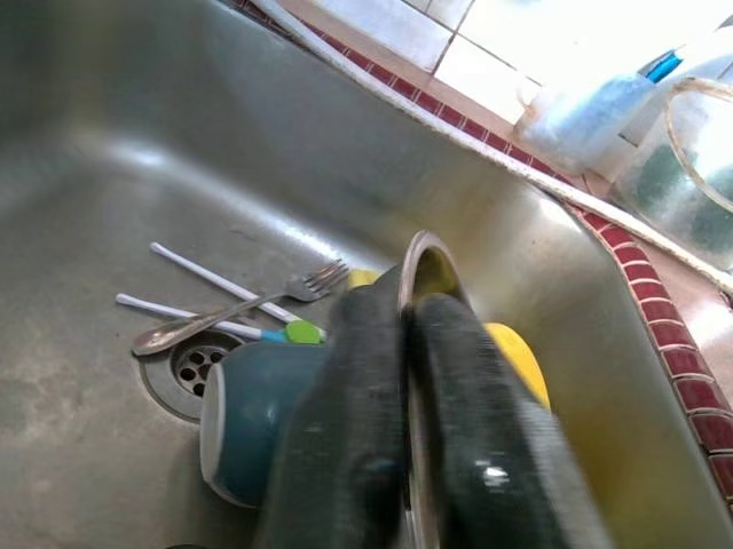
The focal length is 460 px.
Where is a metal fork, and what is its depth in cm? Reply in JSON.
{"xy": [236, 312], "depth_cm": 31.5}
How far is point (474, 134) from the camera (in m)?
0.327
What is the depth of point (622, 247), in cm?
30.2
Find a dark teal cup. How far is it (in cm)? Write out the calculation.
Pixel: (246, 418)
Opposite edges: (212, 489), (278, 342)
Size in the image = √((278 - 212)² + (489 - 342)²) = 161 px
Physical size ≈ 7.3 cm
Distance = focal length × physical size / size in the image = 460 × 7.3 / 161 = 20.9 cm
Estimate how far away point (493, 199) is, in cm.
33.6
